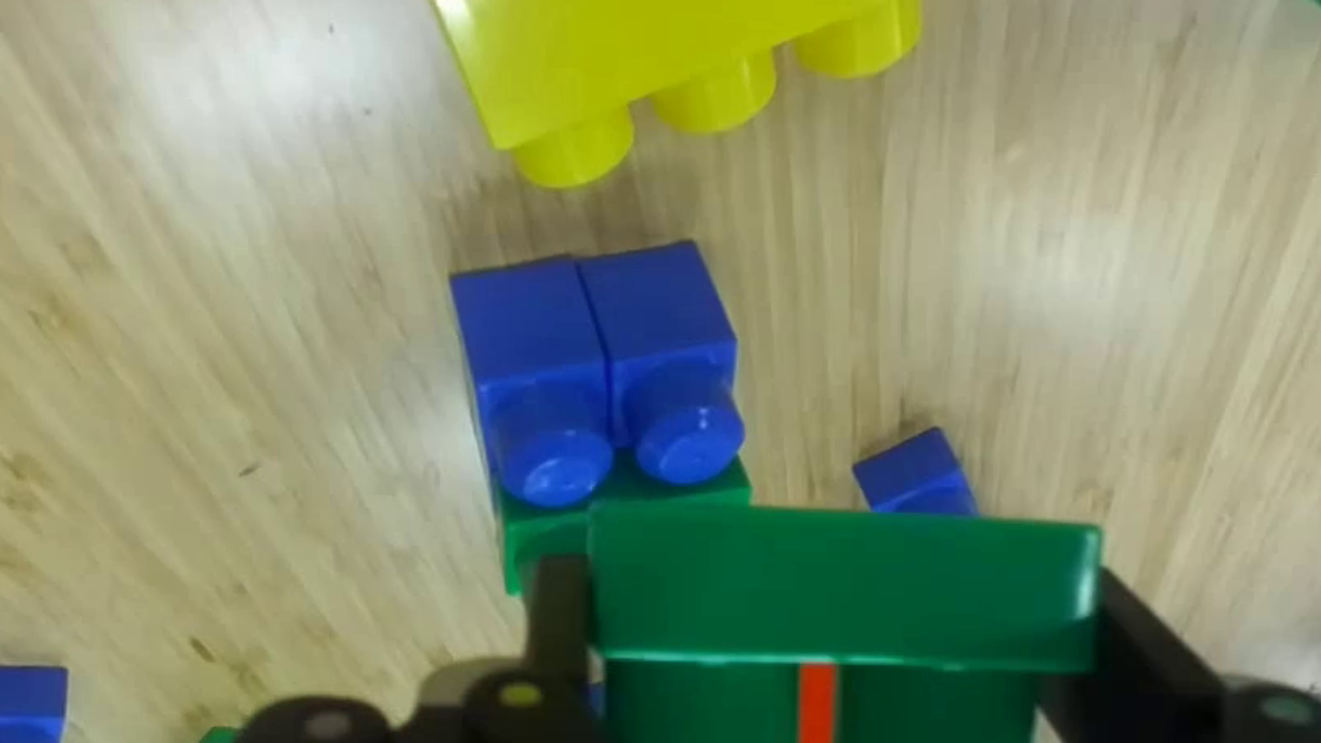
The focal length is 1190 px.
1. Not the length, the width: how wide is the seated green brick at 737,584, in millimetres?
About 18 mm
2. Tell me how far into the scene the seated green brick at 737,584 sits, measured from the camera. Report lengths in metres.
About 0.142 m
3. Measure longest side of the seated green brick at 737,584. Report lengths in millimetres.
About 62 mm
